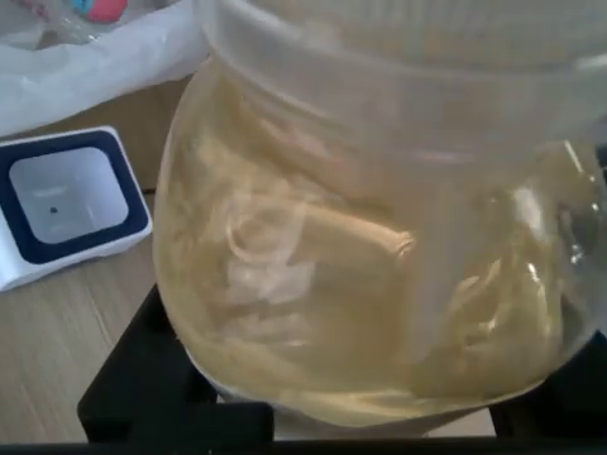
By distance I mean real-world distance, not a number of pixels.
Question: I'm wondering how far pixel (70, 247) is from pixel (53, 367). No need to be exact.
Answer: Best guess: 0.11 metres.

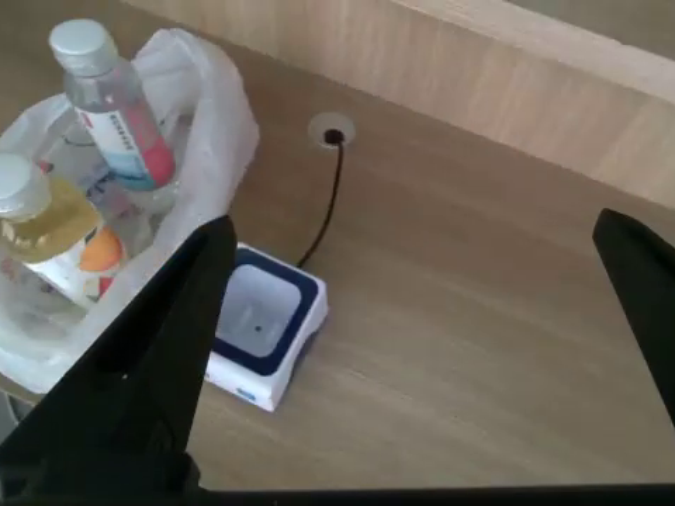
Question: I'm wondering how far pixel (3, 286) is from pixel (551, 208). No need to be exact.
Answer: Best guess: 0.56 metres.

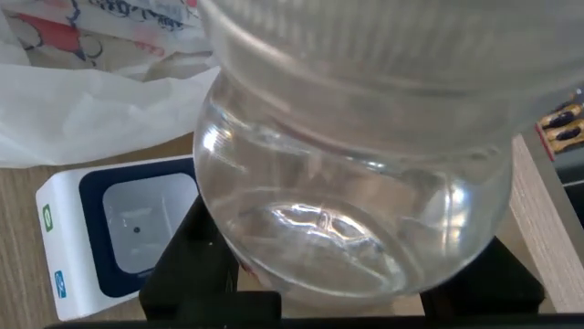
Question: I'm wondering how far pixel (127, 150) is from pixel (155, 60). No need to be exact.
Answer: Best guess: 0.15 metres.

